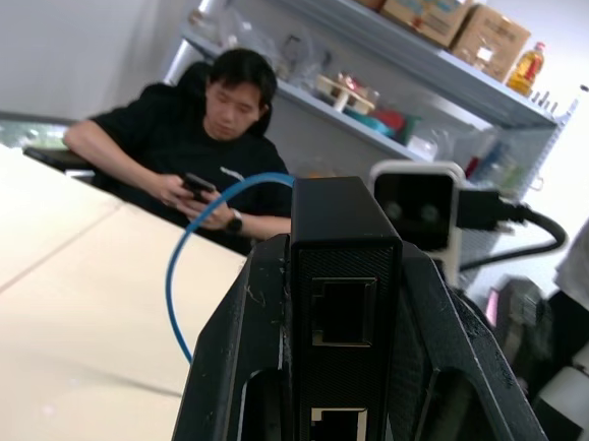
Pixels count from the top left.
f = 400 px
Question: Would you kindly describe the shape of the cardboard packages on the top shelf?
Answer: Box-shaped, with flat sides

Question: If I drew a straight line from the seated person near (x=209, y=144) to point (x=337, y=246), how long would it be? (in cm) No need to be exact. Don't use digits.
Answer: One hundred eleven centimetres

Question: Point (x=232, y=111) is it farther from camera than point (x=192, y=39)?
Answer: No

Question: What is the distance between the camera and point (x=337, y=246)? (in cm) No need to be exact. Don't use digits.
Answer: Seven centimetres

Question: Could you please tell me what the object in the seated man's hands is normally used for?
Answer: It looks like a phone, which is normally used for calling, messaging and browsing.

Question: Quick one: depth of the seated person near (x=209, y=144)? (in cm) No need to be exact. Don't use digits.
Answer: One hundred fourteen centimetres

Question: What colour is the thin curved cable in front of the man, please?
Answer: The thin curved cable is blue.

